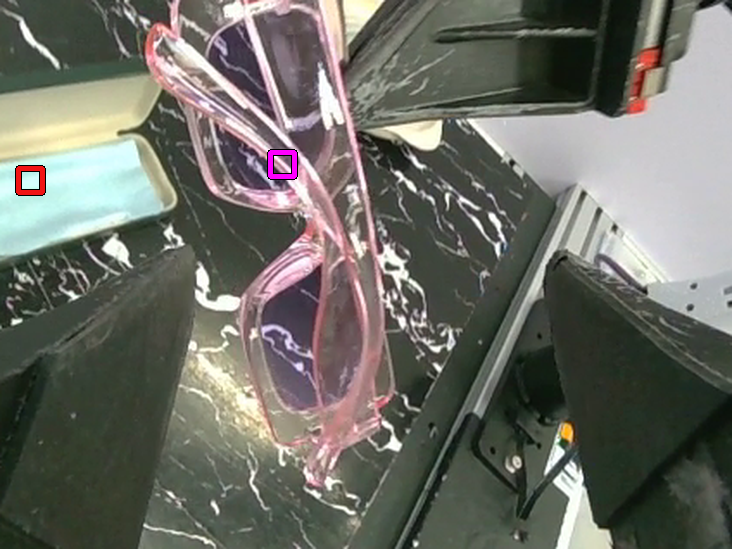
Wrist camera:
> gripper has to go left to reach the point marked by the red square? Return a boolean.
true
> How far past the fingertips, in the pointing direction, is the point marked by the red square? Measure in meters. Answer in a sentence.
The gripper's remaining advance to be level with the point marked by the red square is 0.203 metres.
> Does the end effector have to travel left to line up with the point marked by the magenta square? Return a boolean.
true
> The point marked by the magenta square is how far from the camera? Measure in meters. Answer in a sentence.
The camera depth at the point marked by the magenta square is 0.172 metres.
